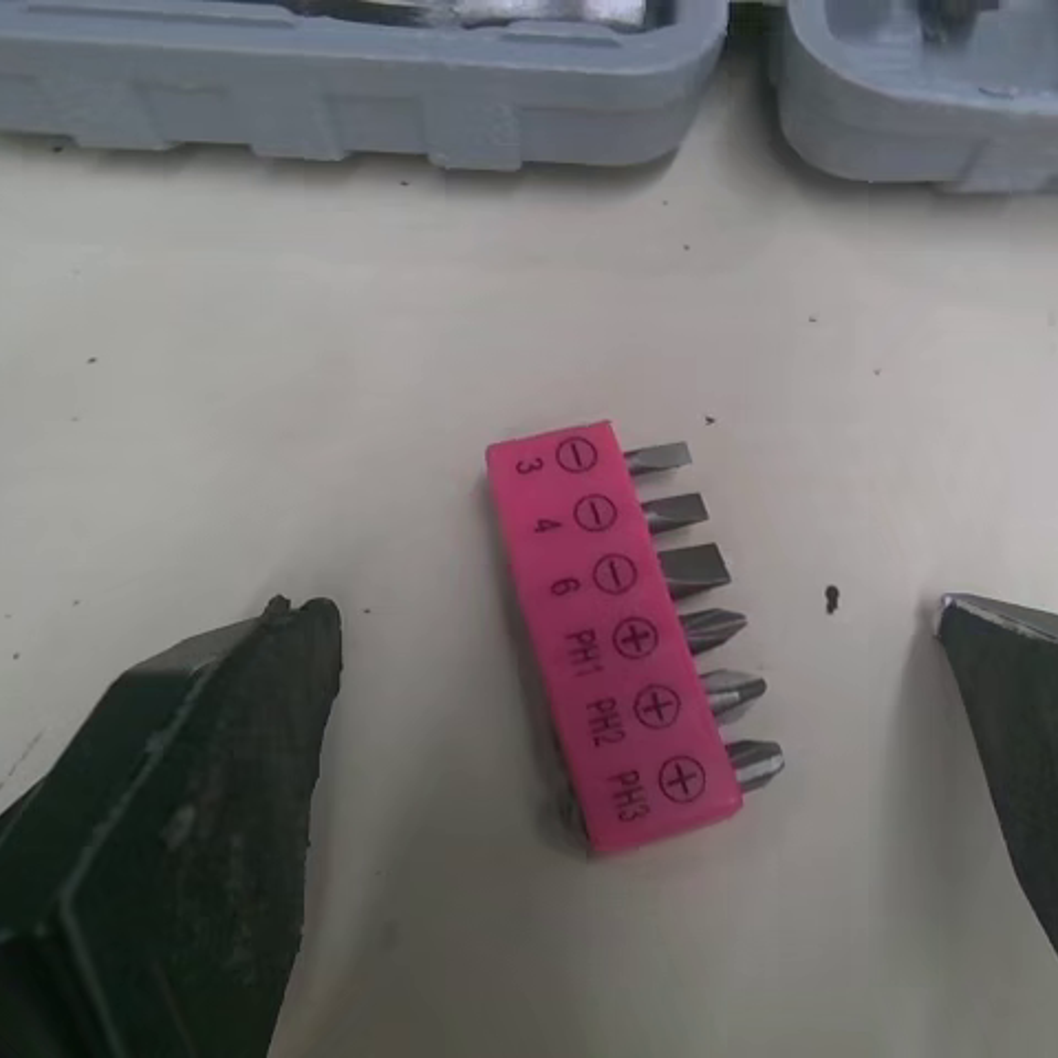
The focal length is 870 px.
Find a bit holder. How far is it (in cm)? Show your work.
Location: (598, 649)
Edges: (549, 432), (671, 837)
Size in the image = sqrt((671 - 549)^2 + (837 - 432)^2) = 423 px
True size ≈ 4.6 cm
Depth = focal length * true size / size in the image = 870 * 4.6 / 423 = 9.5 cm
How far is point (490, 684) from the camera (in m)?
0.098
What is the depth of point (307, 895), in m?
0.090
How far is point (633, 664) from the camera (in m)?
0.089
